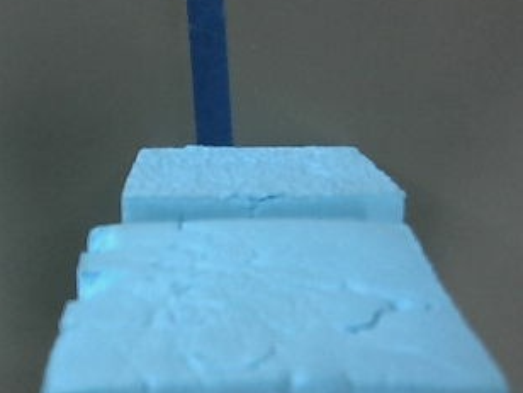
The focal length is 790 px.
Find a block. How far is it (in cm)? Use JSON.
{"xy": [196, 181], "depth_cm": 17.9}
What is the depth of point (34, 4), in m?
0.211
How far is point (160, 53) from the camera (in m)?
0.212
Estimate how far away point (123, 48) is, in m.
0.212
